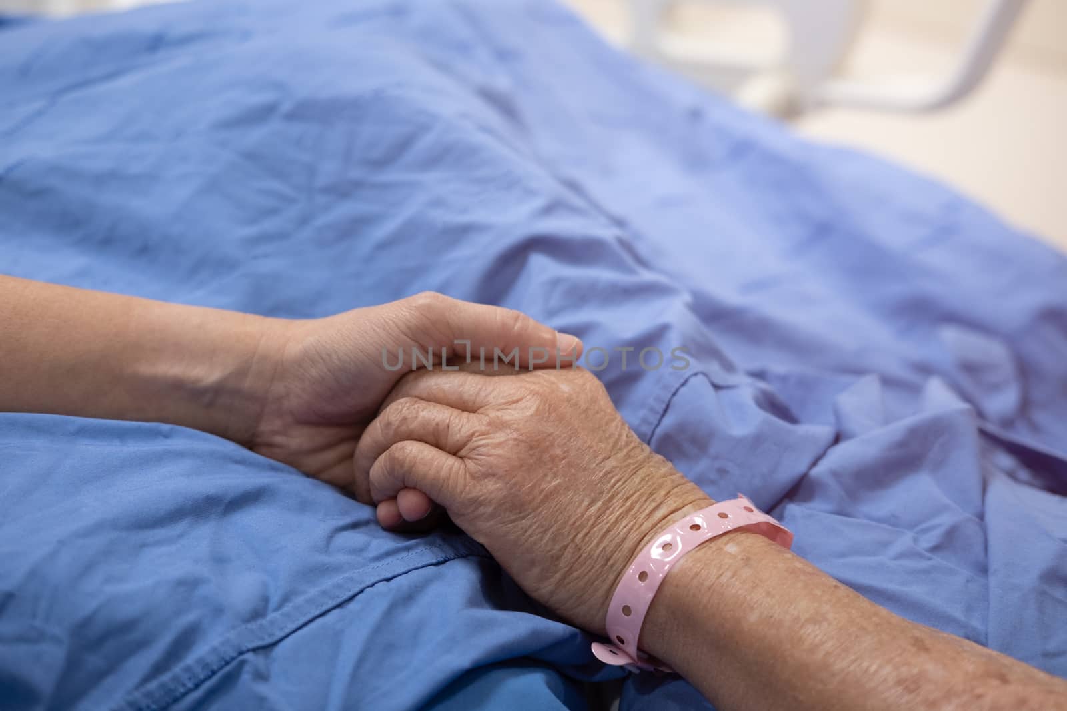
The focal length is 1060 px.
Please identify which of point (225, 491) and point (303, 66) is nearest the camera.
Point (225, 491)
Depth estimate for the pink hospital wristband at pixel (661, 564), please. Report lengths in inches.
12.9 inches
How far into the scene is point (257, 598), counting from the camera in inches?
12.2 inches
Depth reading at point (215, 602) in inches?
12.0 inches
